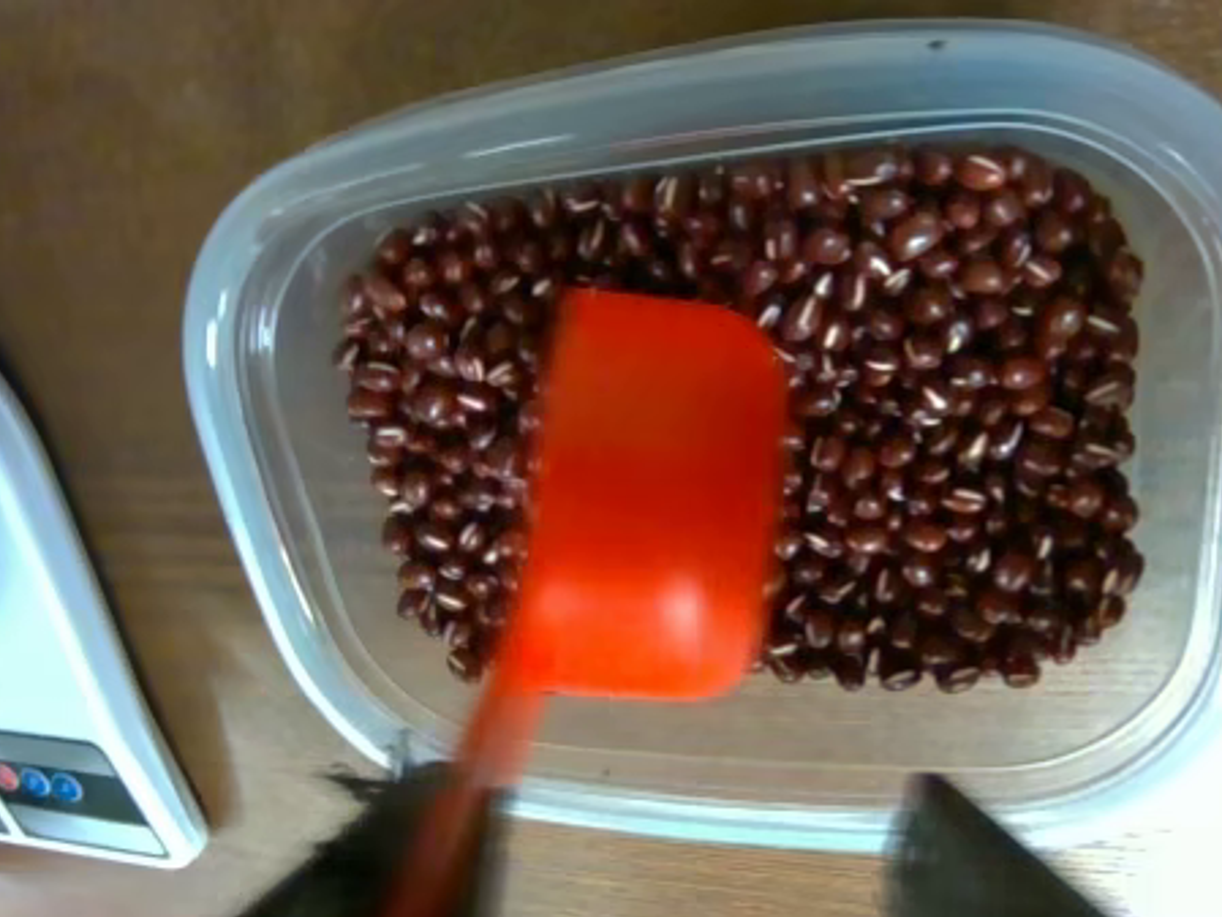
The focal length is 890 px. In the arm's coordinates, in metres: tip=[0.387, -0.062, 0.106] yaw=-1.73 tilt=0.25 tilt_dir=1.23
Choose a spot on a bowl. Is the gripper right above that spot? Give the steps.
Bowl: at (771, 765)
Going straight down, the gripper lands at: (785, 539)
Error right in the picture: about 0.002 m
Error up in the picture: about -0.034 m
Picture right, in the arm's axes = (cos(yaw), sin(yaw)) = (cos(-1.73), sin(-1.73)) = (-0.159, -0.987)
Picture up, in the arm's axes = (-sin(yaw), cos(yaw)) = (0.987, -0.159)
Move = error right * picture right + error up * picture up = 0.002 * (-0.159, -0.987) + (-0.034) * (0.987, -0.159) = (-0.034, 0.003) m
Goal = tip + move = (0.387, -0.062) + (-0.034, 0.003) = (0.353, -0.059) m
Length of the move = sqrt((-0.034)^2 + 0.003^2) = 0.034 m
Lined up (within 0.02 m)? 0.034 >= 0.02, so no
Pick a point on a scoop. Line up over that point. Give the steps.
Scoop: at (638, 613)
Going straight down, the gripper lands at: (785, 539)
Error right in the picture: about -0.014 m
Error up in the picture: about 0.007 m, after correcting for the viewing angle (in raw pixels, the point is below the landing spot)
Picture right, in the arm's axes = (cos(yaw), sin(yaw)) = (cos(-1.73), sin(-1.73)) = (-0.159, -0.987)
Picture up, in the arm's axes = (-sin(yaw), cos(yaw)) = (0.987, -0.159)
Move = error right * picture right + error up * picture up = -0.014 * (-0.159, -0.987) + 0.007 * (0.987, -0.159) = (0.009, 0.013) m
Goal = tip + move = (0.387, -0.062) + (0.009, 0.013) = (0.396, -0.049) m
Length of the move = sqrt(0.009^2 + 0.013^2) = 0.016 m
Lined up before moving (within 0.02 m)? 0.016 < 0.02, so yes
